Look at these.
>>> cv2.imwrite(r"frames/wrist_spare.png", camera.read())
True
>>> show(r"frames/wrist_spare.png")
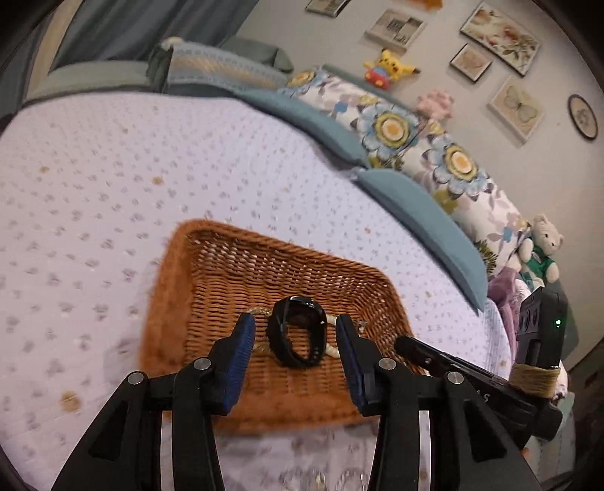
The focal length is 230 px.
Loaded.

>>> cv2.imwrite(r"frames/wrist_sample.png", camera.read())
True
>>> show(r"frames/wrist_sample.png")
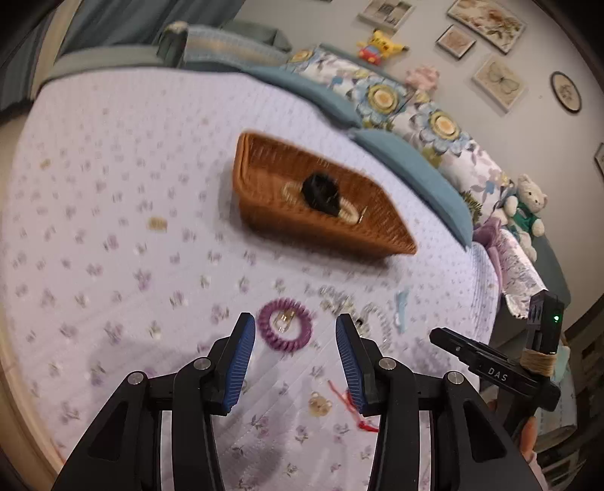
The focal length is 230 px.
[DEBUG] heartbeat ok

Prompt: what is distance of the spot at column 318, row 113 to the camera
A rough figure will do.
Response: 82 cm

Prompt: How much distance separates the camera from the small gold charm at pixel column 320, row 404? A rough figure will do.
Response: 17 cm

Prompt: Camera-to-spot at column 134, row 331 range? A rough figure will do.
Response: 14 cm

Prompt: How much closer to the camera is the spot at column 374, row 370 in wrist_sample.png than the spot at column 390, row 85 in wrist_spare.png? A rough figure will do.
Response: 88 cm

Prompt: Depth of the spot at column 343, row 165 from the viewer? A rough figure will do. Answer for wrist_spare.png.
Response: 77 cm

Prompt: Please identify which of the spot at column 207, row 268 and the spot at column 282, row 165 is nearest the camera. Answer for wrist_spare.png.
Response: the spot at column 207, row 268

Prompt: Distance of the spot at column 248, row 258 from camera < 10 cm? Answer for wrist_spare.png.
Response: no

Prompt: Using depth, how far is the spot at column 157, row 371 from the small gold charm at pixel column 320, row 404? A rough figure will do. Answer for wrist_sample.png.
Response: 13 cm

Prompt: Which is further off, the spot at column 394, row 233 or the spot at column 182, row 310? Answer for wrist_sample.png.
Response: the spot at column 394, row 233

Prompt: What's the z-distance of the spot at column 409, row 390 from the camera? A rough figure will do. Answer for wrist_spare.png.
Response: 6 cm

